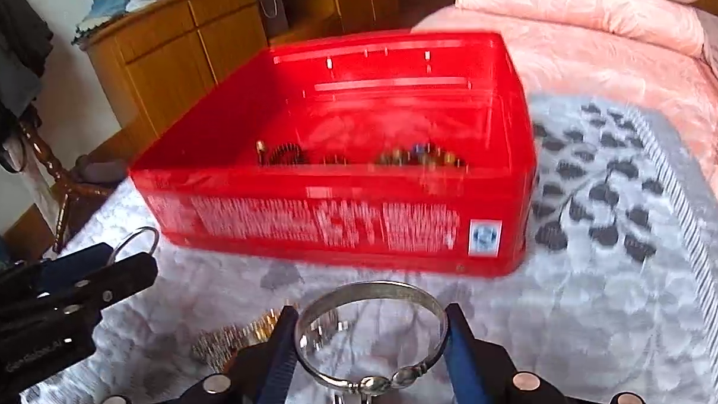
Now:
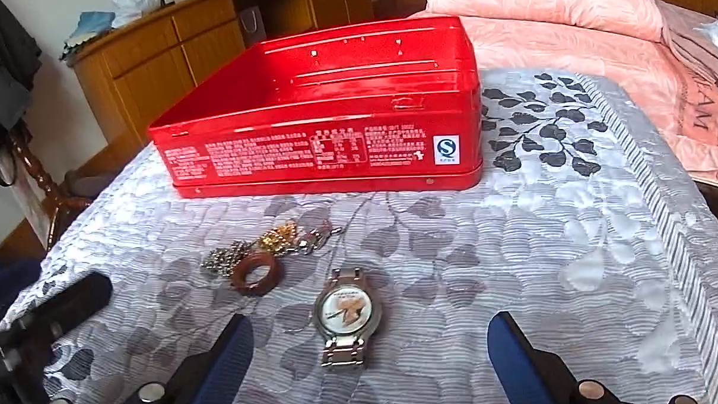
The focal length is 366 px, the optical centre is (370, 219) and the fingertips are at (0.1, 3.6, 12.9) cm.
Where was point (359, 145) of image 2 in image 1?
[376, 224]
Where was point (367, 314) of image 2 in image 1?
out of view
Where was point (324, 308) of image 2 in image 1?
out of view
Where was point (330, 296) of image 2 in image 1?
out of view
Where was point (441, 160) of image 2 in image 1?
[476, 247]
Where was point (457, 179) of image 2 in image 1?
[493, 266]
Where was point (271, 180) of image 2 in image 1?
[269, 243]
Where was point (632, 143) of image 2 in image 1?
[689, 214]
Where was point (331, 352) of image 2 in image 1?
out of view
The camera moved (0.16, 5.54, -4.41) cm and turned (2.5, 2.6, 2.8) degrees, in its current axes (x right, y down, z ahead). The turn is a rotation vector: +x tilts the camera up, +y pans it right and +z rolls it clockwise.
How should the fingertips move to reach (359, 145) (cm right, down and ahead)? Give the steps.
In image 1: (376, 224)
Lens distortion: small
Without the rotation = (376, 224) rotated by (-2.5, -2.6, -2.8) degrees = (360, 240)
Shift in y = 240 - 145 = 95 px
Pixels from centre = 240 - 219 = 21 px
Depth = (focal length * move down - pixels from centre * move ahead) / shift = (366 * 5.54 - 21 * (-4.41)) / 95 = (2027.64 - (-92.61)) / 95 = 2120.25 / 95 = 22.3 cm
Right of the camera = (x - centre x) * depth / focal length = (359 - 370) * 22.3 / 366 = -0.7 cm
Down from the camera = (y - centre y) * depth / focal length = (145 - 219) * 22.3 / 366 = -4.5 cm
Offset = (right, down, depth) - fingertips = (-0.7, -4.5, 22.3) - (0.1, 3.6, 12.9) = (-0.8, -8.1, 9.4) cm
Between the fingers? no
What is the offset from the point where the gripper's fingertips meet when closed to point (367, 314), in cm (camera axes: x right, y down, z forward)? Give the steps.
In image 1: out of view, so can't triangulate
Depth by eye ≈ 15.6 cm
Right of the camera = (x - centre x) * depth / focal length = (367 - 370) * 15.6 / 366 = -0.1 cm
Down from the camera = (y - centre y) * depth / focal length = (314 - 219) * 15.6 / 366 = 4.0 cm
Offset = (right, down, depth) - fingertips = (-0.1, 4.0, 15.6) - (0.1, 3.6, 12.9) = (-0.2, 0.4, 2.7) cm
Between the fingers? no
